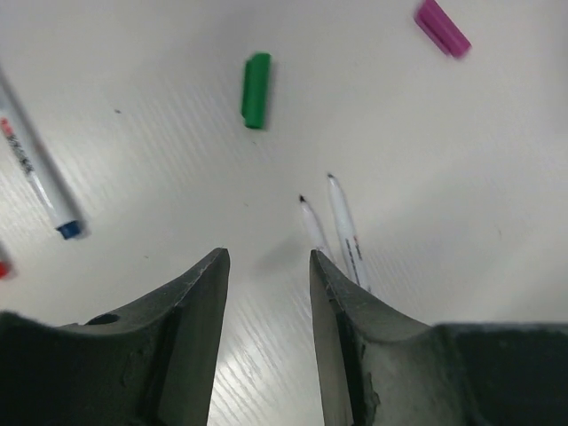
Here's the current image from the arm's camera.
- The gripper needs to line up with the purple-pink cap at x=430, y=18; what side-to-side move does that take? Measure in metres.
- Probably 0.088 m right.
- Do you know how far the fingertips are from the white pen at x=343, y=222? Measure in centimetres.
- 7.0 cm in a straight line.
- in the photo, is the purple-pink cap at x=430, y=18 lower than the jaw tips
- No.
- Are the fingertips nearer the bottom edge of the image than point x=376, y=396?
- No.
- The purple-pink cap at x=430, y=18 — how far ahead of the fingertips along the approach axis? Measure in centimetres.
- Something like 14.8 cm.
